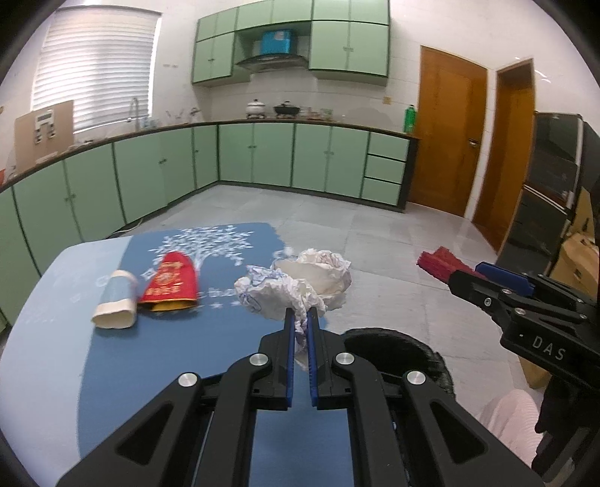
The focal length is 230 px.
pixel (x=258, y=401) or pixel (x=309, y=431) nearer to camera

pixel (x=258, y=401)

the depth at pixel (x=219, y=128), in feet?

roughly 7.2 ft

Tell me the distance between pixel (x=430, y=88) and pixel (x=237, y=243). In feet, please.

roughly 8.9 ft

